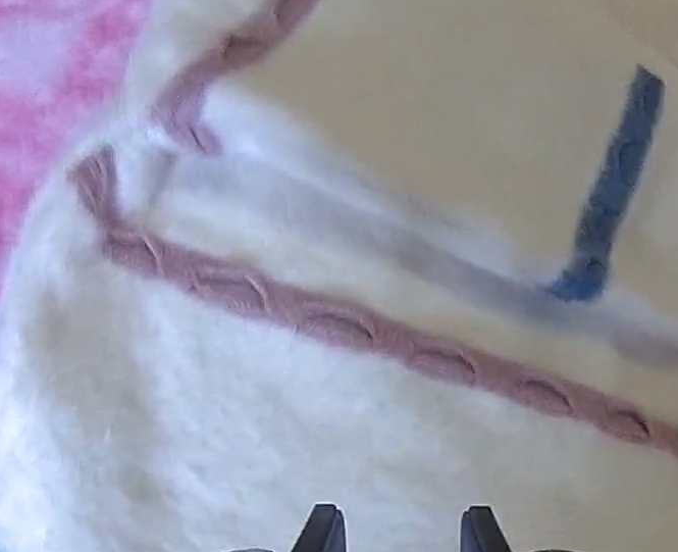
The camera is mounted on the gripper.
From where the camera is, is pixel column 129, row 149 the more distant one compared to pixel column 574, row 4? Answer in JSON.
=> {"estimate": false}
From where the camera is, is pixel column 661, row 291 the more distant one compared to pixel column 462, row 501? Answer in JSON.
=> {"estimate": true}
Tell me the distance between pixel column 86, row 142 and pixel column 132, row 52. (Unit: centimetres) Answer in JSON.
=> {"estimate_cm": 4.2}
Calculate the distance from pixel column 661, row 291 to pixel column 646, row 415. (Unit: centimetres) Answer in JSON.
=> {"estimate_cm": 5.1}
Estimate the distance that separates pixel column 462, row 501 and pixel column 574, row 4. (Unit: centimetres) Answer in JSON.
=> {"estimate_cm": 22.8}
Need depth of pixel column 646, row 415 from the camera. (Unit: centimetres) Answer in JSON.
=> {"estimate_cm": 24.8}
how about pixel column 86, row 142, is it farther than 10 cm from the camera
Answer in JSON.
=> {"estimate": true}
